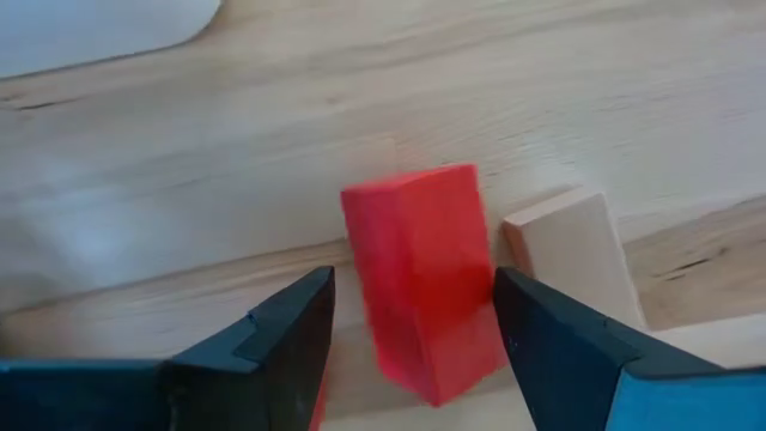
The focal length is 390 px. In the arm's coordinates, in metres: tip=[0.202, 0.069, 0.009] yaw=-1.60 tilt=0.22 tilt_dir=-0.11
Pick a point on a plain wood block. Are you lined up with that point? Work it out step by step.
Plain wood block: pixel (572, 259)
Spot straight below the gripper: (421, 286)
Error right in the picture ≈ 0.049 m
Error up in the picture ≈ 0.005 m
Picture right, in the arm's axes = (cos(yaw), sin(yaw)) = (cos(-1.60), sin(-1.60)) = (-0.029, -1.000)
Picture up, in the arm's axes = (-sin(yaw), cos(yaw)) = (1.000, -0.029)
Move = error right × picture right + error up × picture up = 0.049 × (-0.029, -1.000) + 0.005 × (1.000, -0.029) = (0.004, -0.049) m
New position = tip + move = (0.202, 0.069) + (0.004, -0.049) = (0.206, 0.020) m
Length of the move = √(0.004² + (-0.049)²) = 0.049 m
Lined up (within 0.02 m)? 0.049 ≥ 0.02, so no
